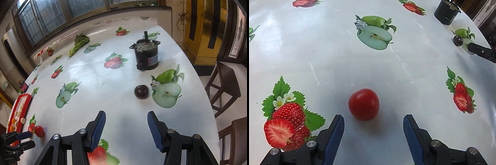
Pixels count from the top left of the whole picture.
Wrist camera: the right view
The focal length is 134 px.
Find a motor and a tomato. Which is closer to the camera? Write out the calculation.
Motor: pixel (446, 10), depth ≈ 27.7 cm
Tomato: pixel (363, 104), depth ≈ 12.7 cm
Comparison: 12.7 < 27.7
Answer: tomato
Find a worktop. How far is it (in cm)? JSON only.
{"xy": [337, 54], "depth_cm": 17.6}
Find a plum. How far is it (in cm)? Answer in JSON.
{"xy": [458, 41], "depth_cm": 26.1}
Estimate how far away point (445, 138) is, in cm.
15.5
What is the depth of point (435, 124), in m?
0.161
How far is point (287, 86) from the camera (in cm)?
13.8
